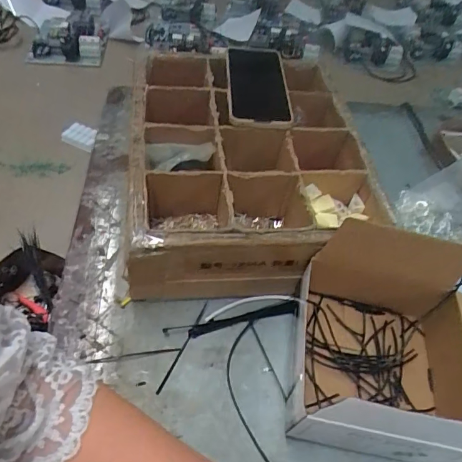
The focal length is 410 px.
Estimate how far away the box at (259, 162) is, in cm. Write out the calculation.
Edge pixels: (129, 219), (392, 221)
Real size: about 32.8 cm
Apparent size = sqrt((392 - 129)^2 + (221 - 219)^2) = 263 px
Distance = focal length * real size / apparent size = 410 * 32.8 / 263 = 51.1 cm
